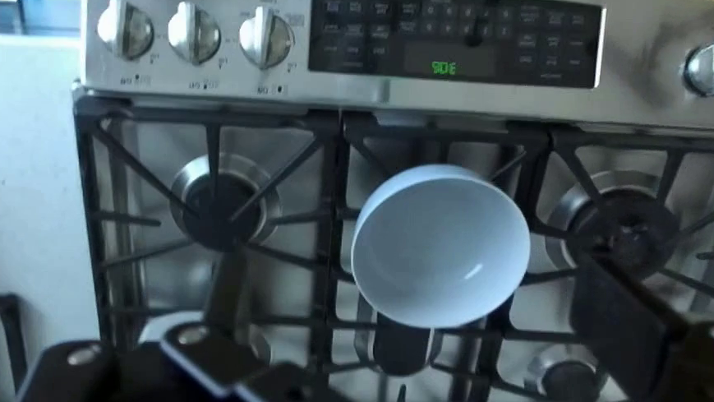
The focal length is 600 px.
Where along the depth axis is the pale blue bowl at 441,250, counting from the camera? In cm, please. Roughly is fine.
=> Its depth is about 62 cm.
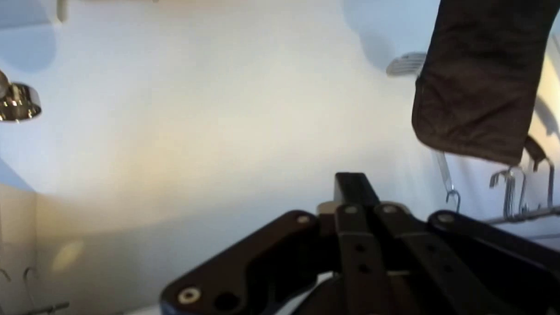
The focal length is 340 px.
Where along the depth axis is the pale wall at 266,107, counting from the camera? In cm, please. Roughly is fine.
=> Its depth is about 78 cm.
